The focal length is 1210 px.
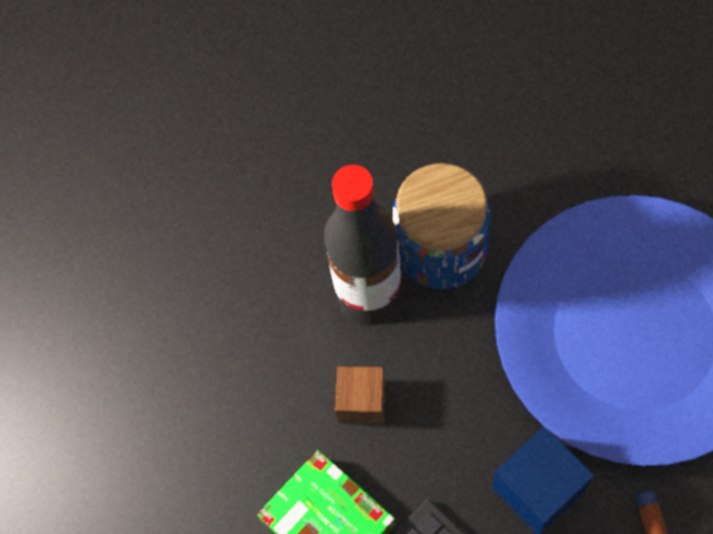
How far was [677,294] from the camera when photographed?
1102mm

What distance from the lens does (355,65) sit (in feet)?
4.016

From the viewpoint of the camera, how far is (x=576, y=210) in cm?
112.0

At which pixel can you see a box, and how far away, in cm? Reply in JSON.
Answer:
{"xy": [327, 519], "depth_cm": 101.9}

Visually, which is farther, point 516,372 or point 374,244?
point 516,372

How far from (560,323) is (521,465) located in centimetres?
16.0

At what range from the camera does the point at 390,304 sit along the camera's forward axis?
1087 millimetres

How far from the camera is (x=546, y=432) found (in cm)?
100.5

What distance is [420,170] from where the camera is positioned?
3.477 ft

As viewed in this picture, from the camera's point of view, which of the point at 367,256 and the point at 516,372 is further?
the point at 516,372

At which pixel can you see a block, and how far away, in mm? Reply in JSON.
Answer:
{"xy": [541, 480], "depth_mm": 990}

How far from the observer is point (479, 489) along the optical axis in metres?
1.049

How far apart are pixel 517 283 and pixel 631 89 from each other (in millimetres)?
247

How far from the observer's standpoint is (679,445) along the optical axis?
1.032 metres

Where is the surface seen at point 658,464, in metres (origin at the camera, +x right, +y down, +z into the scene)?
(0.257, 0.169, 1.022)

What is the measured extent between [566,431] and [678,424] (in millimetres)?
100

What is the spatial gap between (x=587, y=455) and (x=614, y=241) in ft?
0.670

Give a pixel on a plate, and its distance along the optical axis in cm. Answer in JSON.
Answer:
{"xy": [639, 329], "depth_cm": 109.1}

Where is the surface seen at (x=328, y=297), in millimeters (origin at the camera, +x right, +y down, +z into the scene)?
(-26, 28, 1128)
